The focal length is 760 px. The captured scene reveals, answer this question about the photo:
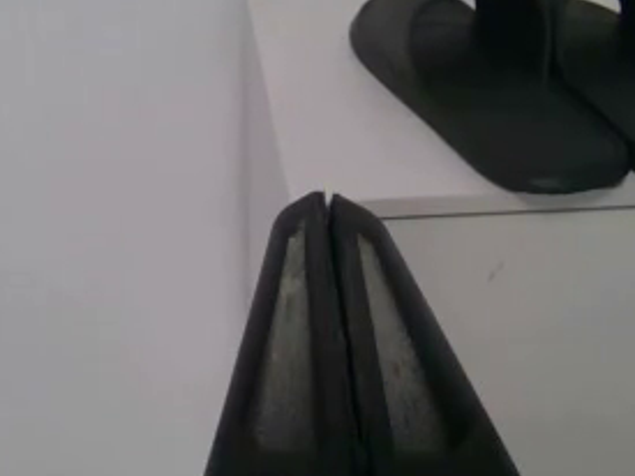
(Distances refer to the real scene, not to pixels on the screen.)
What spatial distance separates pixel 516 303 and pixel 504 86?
0.112 meters

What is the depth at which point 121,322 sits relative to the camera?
0.722 meters

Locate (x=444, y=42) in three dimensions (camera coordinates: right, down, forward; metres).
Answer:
(0.070, -0.110, 0.429)

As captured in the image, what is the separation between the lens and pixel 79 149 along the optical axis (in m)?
0.619

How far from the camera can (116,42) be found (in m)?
0.578

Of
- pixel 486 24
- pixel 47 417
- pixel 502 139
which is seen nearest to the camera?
pixel 502 139

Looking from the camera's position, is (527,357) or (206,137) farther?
(206,137)

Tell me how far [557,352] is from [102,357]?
0.482 meters

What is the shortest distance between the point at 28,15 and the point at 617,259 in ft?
1.458

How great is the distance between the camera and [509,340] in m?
0.398

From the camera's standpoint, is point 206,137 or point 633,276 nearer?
point 633,276

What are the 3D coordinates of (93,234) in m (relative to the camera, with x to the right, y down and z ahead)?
(-0.204, -0.003, 0.664)

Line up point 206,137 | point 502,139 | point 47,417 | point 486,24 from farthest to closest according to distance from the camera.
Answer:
point 47,417
point 206,137
point 486,24
point 502,139

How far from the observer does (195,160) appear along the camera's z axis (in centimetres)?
64.1

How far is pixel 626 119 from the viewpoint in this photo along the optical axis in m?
0.378

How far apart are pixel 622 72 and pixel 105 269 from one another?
0.466 meters

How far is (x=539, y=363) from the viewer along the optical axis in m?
0.414

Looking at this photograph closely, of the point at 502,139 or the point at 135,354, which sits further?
the point at 135,354

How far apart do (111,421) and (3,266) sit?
22.5 cm

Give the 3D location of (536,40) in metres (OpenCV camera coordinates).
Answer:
(0.119, -0.109, 0.422)

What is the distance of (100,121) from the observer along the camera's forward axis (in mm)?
608

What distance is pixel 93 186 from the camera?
0.639m

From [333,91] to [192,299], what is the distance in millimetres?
359
